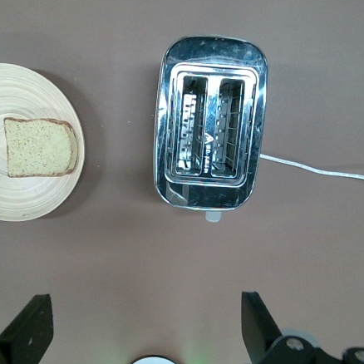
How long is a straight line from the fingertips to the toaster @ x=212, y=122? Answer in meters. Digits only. 0.339
